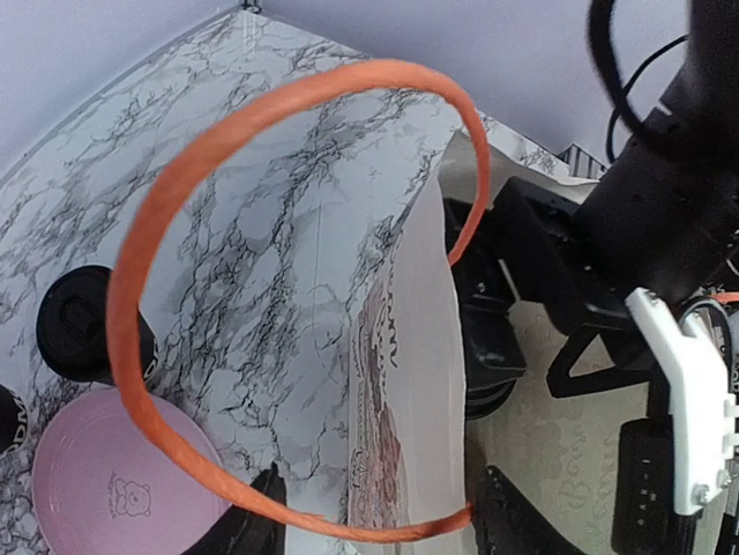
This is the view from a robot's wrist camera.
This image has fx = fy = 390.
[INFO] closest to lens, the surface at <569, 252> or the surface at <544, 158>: The surface at <569, 252>
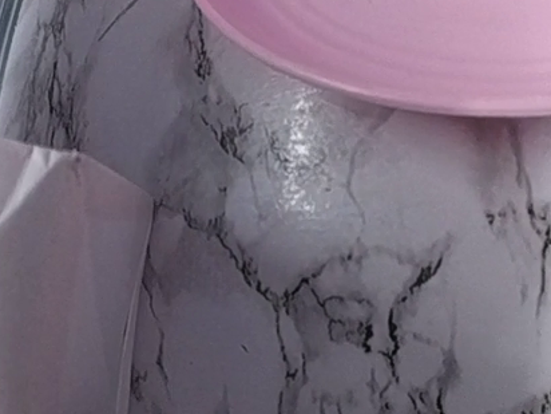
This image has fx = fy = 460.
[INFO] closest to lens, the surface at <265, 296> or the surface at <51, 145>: The surface at <265, 296>
